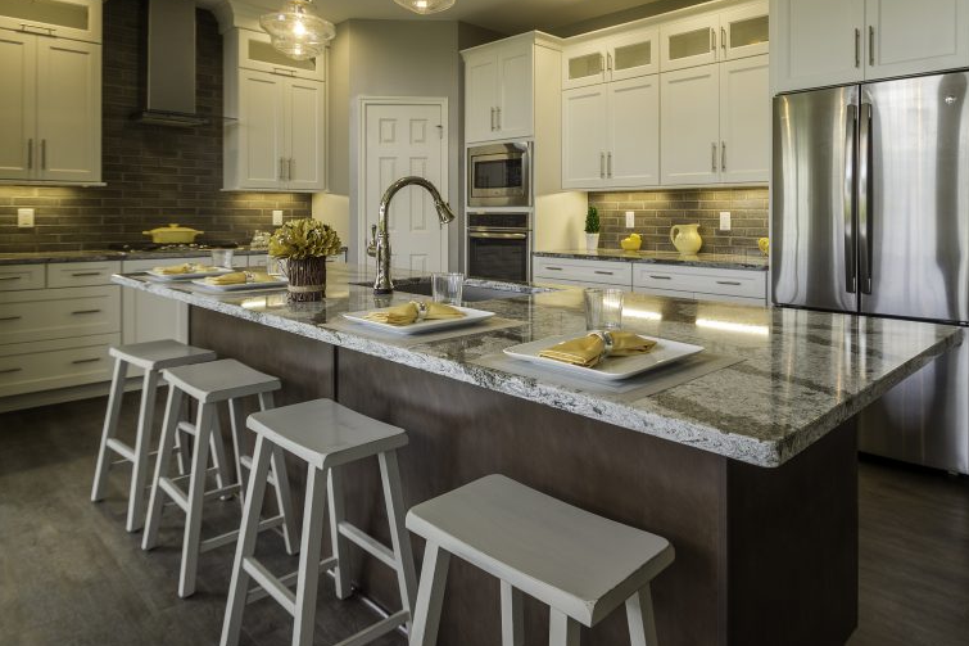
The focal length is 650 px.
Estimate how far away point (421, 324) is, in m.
1.60
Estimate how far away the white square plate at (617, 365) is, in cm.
121.0
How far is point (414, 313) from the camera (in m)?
1.65
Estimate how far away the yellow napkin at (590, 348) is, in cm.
122.2
